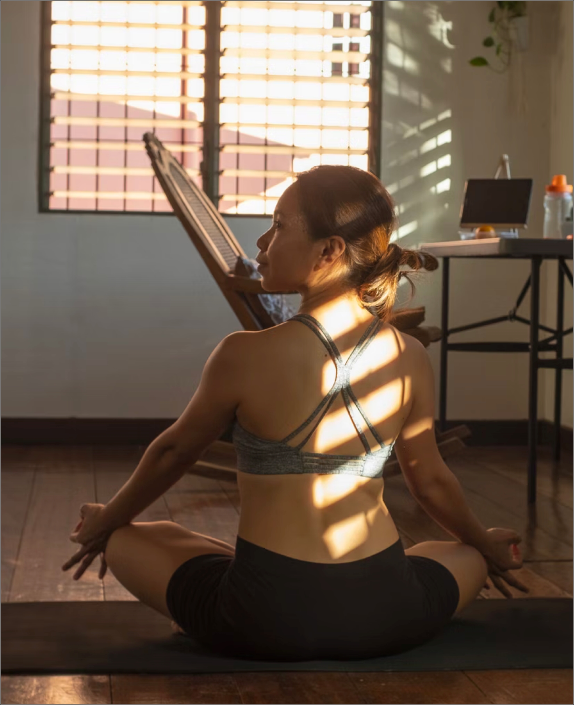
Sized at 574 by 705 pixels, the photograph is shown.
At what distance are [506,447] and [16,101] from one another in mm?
2568

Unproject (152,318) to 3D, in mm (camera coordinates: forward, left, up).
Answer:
(4523, 575, 144)

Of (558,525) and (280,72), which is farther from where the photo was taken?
(280,72)

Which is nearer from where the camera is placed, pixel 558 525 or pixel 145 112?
pixel 558 525

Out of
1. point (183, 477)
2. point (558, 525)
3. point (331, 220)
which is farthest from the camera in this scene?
point (183, 477)

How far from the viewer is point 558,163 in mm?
4652

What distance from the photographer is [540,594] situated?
2.26 meters

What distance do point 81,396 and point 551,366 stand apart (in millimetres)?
2030

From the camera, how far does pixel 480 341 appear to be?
15.4ft

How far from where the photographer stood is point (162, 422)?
4.55 m

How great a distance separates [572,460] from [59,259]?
2.28 m

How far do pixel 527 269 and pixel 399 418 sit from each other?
325 centimetres

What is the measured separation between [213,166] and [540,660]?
3249mm

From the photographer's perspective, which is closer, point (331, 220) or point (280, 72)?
point (331, 220)

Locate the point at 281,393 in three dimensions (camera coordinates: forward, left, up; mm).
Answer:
(1550, 8, -60)

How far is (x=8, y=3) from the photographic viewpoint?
14.2 ft

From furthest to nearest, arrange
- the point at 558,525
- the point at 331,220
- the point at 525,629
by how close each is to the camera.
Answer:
the point at 558,525 > the point at 525,629 > the point at 331,220

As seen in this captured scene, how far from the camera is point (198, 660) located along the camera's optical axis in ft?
5.63

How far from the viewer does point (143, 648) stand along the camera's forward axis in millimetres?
1780

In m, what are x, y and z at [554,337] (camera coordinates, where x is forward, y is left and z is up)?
(3.97, -1.00, 0.06)

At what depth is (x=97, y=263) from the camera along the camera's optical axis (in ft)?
14.7

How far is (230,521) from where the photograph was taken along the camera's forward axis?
304cm

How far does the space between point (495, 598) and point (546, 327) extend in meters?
2.30
